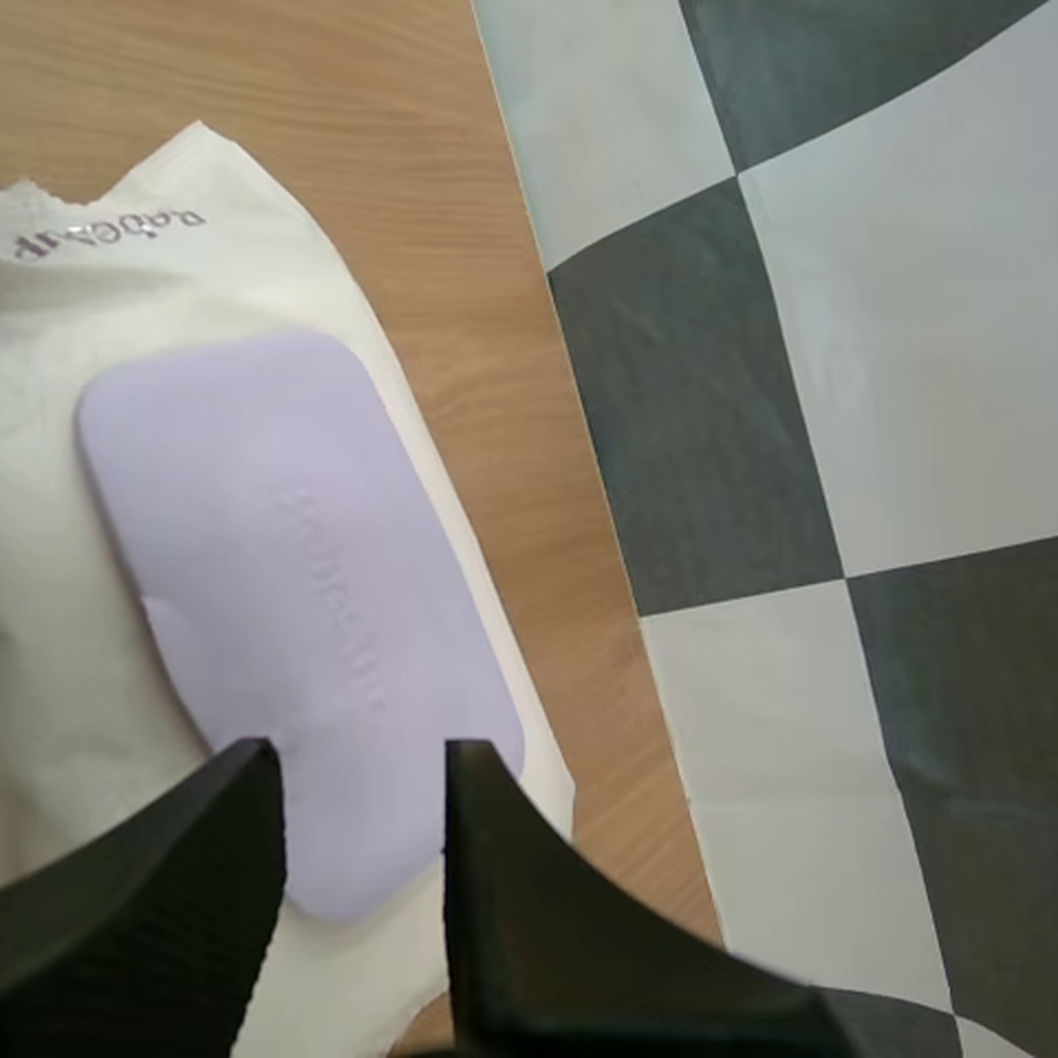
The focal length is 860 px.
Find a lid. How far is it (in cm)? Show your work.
Position in the image: (303, 594)
Edges: (205, 348), (416, 874)
Size in pixels = sqrt((416 - 205)**2 + (874 - 348)**2) = 567 px
True size ~ 11.1 cm
Depth = focal length * true size / size in pixels = 860 * 11.1 / 567 = 16.8 cm
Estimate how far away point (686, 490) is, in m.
0.341
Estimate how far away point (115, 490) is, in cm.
14.8
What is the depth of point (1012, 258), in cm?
25.1
